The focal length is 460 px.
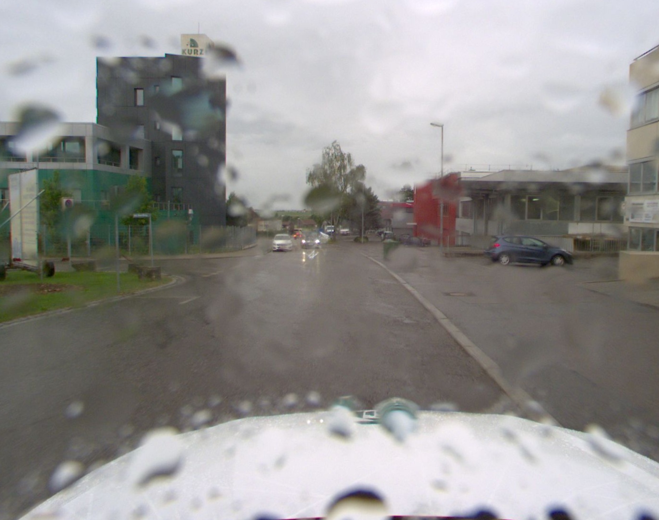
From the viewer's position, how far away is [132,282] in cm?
1651

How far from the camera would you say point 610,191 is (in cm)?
3309

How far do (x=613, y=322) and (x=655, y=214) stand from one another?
16.2 metres

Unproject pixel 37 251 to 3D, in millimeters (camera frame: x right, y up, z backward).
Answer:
(-10385, 331, -17630)

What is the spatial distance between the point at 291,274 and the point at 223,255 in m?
17.6

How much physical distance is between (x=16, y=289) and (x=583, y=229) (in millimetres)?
34520

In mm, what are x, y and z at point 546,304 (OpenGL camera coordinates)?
(4437, -898, -9094)

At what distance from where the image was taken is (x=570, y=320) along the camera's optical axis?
739 cm

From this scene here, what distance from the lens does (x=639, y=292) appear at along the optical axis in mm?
10432

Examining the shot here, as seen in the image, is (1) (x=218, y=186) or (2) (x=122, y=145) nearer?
(2) (x=122, y=145)

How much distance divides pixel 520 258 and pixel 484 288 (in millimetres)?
9752

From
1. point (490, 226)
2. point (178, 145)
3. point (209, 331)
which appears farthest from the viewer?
point (178, 145)

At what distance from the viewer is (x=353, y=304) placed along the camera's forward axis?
398 inches

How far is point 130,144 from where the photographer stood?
163 feet

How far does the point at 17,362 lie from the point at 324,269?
1470 cm

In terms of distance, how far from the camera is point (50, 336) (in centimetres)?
785

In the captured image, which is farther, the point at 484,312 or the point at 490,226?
the point at 490,226

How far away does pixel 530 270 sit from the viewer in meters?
17.7

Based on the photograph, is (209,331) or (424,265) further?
(424,265)

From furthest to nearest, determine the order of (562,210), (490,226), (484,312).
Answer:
(490,226), (562,210), (484,312)

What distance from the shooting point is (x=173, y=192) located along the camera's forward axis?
53.5 m

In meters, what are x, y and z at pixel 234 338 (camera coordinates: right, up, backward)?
(-1.40, -1.16, -7.18)

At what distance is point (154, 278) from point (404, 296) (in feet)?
31.9
